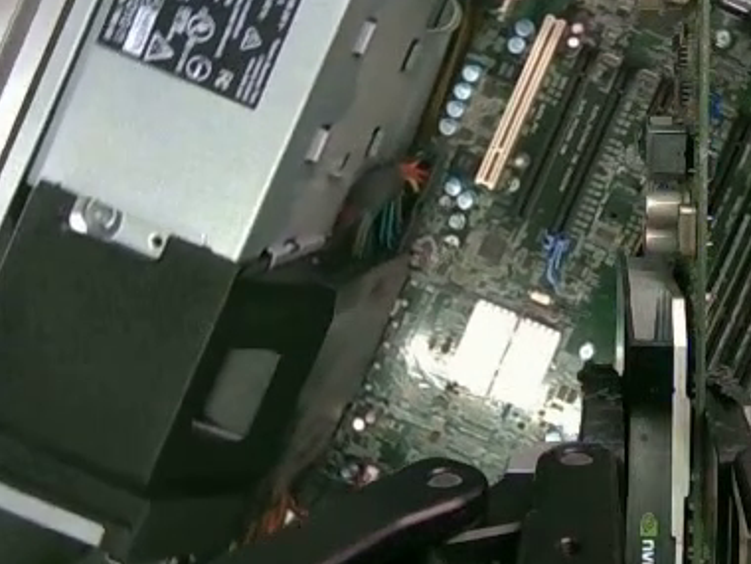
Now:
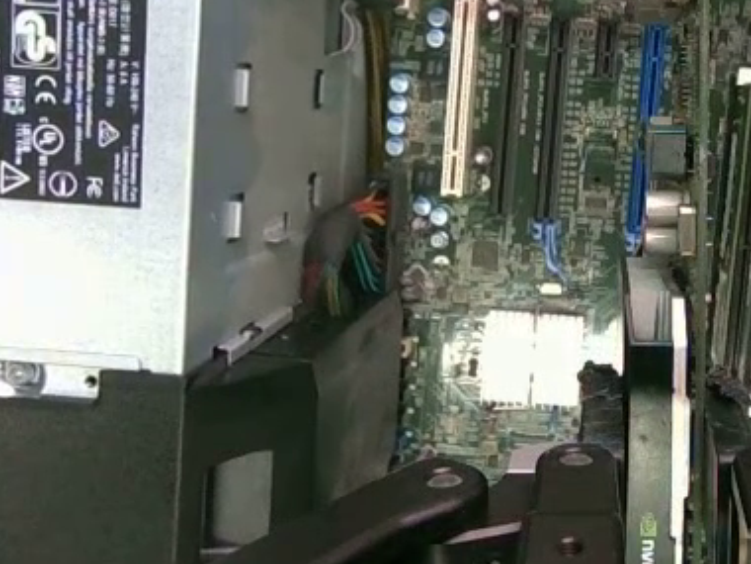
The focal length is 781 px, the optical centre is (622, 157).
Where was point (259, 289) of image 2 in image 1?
[309, 212]
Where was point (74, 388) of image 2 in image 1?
[140, 243]
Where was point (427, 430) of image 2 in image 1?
[386, 388]
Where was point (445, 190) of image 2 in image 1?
[479, 180]
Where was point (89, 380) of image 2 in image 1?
[156, 241]
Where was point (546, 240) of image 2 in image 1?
[553, 253]
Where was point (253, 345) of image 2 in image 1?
[291, 258]
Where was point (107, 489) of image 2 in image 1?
[137, 339]
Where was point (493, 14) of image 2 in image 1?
[572, 41]
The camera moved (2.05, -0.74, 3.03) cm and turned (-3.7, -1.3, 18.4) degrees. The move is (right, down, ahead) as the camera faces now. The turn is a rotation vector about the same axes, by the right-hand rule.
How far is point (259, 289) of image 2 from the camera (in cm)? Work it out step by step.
Match in image 1: (309, 212)
Lens distortion: small
With the camera's turn undone = (309, 212) rotated by (3.7, 1.3, -18.4) degrees = (356, 254)
Parallax in x = 356 - 259 = 97 px
Pixels from centre = 356 - 622 = -266 px
Depth = (focal length * move right - pixels from centre * move ahead) / parallax = (781 * 2.05 - (-266) * 3.03) / 97 = (1601.05 - (-805.98)) / 97 = 2407.03 / 97 = 24.8 cm
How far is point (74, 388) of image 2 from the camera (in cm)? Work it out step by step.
Match in image 1: (140, 243)
Lens distortion: too large to triangulate
Depth by eye ≈ 20.4 cm
